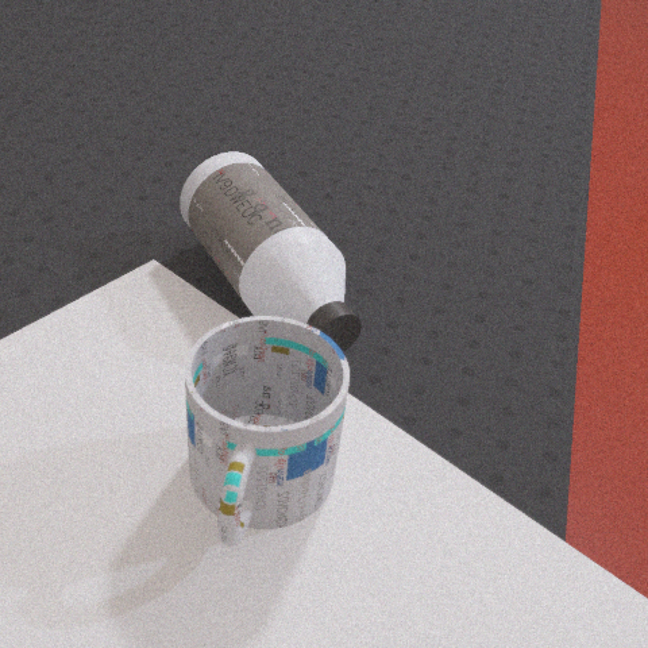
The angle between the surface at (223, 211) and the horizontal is 45°.
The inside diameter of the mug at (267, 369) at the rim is 7.2 centimetres.
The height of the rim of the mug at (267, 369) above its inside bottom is 6.9 centimetres.
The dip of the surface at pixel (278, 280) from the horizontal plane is 55°.
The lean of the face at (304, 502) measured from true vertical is 1°.
